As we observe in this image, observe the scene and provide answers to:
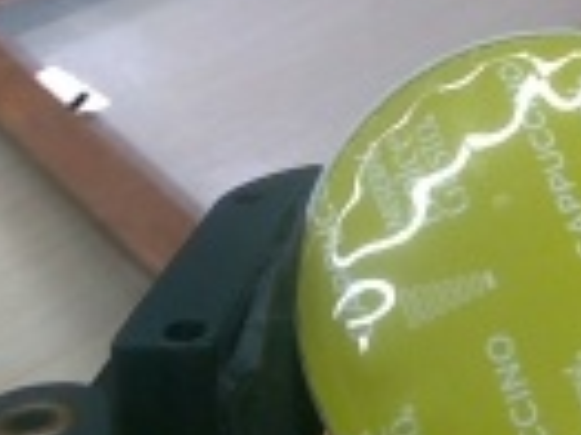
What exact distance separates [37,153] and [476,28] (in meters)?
0.162

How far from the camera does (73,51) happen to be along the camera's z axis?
0.326m

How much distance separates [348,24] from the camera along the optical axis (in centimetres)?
34.6

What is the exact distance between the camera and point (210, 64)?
1.077 feet

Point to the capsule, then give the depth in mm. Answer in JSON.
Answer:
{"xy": [578, 312], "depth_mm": 82}

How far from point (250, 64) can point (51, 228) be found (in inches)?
3.24

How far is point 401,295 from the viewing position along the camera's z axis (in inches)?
3.40

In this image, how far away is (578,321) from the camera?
0.269 feet

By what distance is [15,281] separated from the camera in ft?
0.955

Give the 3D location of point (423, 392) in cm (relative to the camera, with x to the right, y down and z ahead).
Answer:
(1.2, 1.5, 8.4)

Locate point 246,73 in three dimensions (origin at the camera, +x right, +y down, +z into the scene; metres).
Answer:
(-0.013, -0.048, 0.327)

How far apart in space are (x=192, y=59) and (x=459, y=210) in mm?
253

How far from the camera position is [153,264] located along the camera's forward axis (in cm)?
23.9

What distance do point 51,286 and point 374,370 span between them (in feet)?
0.709

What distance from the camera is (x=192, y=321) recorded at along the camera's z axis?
75 millimetres
